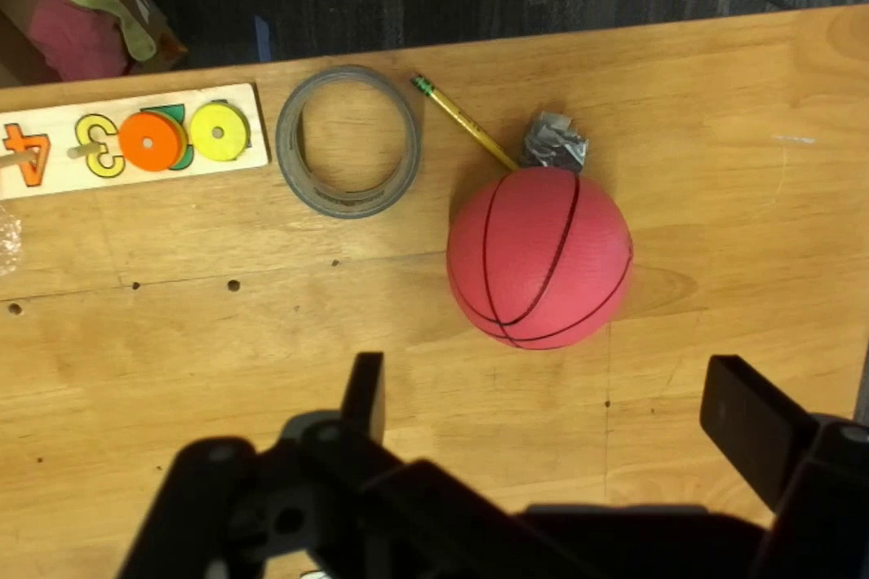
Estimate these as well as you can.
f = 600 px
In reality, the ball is 11.3 centimeters wide.
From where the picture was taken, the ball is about 33.8 centimeters away.
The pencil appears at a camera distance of 39.8 centimeters.
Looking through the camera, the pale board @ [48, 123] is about 38.2 centimeters away.
